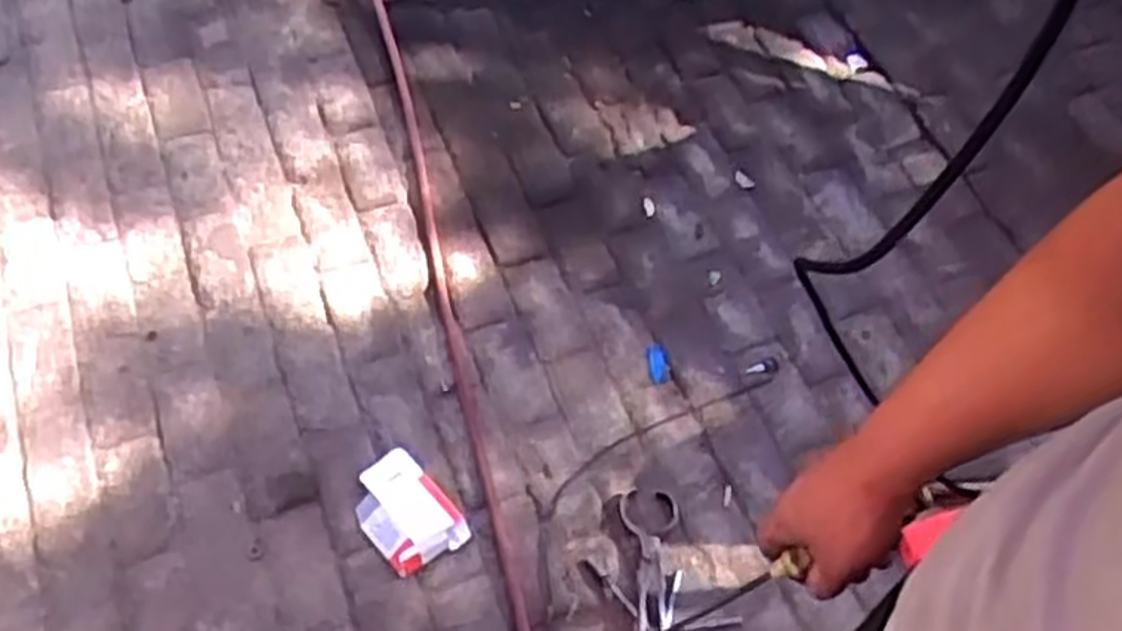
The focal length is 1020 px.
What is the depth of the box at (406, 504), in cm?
156.9
